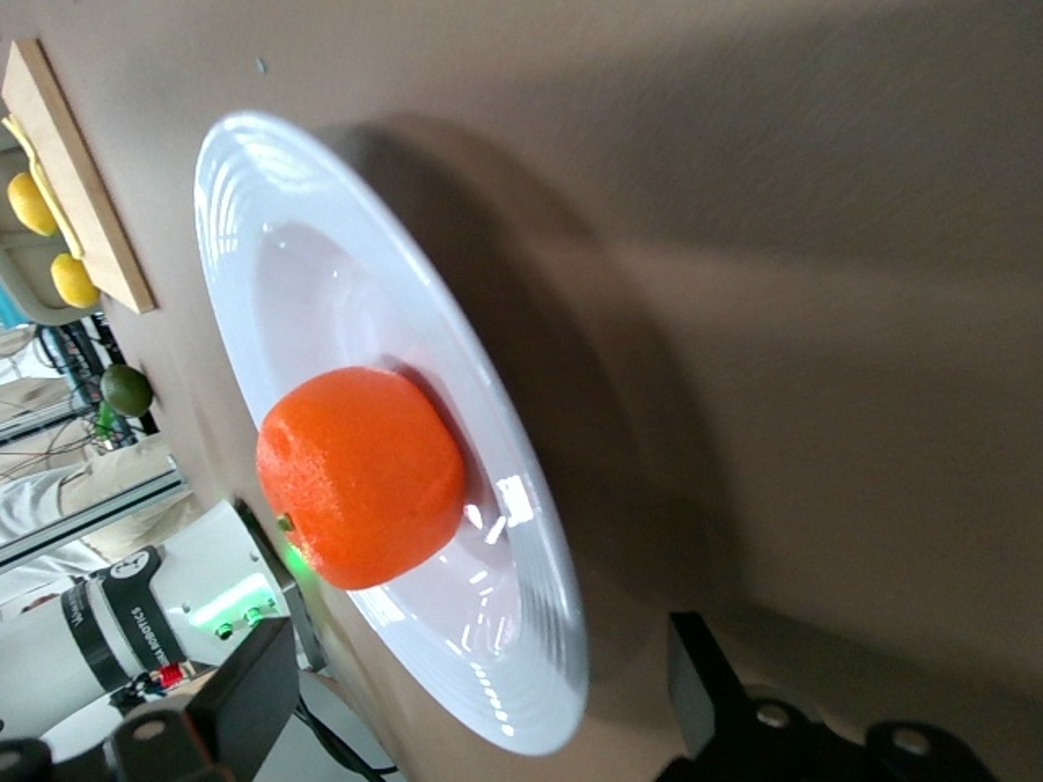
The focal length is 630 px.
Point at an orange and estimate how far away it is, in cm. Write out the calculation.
Pixel: (360, 460)
Opposite edges: (313, 378), (411, 566)
Size in the image = √((411 - 313)² + (566 - 378)²) = 212 px
Physical size ≈ 6.9 cm
Distance = focal length × physical size / size in the image = 630 × 6.9 / 212 = 20.5 cm
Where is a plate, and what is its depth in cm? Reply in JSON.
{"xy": [320, 284], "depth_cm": 22.5}
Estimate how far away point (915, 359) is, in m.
0.096
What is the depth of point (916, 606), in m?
0.113
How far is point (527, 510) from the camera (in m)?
0.136
